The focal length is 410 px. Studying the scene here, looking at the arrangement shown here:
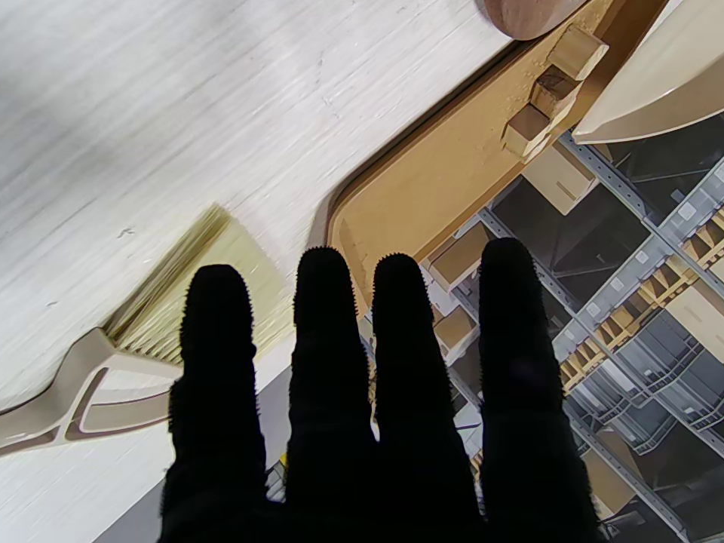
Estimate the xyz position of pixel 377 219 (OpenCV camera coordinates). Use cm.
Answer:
(1.1, -3.8, 30.2)

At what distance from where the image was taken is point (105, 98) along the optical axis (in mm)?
112

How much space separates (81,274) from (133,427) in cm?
13.4

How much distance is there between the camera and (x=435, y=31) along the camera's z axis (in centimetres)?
19.3

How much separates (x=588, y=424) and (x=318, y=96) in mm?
587

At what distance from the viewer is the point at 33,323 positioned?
0.488 feet

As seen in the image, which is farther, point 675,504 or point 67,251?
point 675,504

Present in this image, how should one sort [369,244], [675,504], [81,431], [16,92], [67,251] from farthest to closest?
[675,504] → [369,244] → [81,431] → [67,251] → [16,92]

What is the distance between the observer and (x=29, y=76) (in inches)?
3.79

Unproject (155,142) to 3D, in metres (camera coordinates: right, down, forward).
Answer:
(-0.067, -0.042, 0.132)

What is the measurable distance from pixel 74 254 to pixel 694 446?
697mm

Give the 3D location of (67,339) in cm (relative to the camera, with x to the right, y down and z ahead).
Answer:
(-12.3, 2.8, 16.7)

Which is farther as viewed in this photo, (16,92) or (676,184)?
(676,184)

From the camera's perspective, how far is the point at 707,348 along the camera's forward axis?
1.798ft

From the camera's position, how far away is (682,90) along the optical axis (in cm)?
40.8

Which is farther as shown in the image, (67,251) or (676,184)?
(676,184)

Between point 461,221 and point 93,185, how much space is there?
387mm

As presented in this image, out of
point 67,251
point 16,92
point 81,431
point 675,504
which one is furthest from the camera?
point 675,504

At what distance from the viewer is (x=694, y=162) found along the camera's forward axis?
565 mm

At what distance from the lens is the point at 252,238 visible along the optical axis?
205mm

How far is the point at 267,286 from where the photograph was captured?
23.7 cm

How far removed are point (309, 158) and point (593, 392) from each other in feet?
1.834

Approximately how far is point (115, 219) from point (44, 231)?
2.1 centimetres
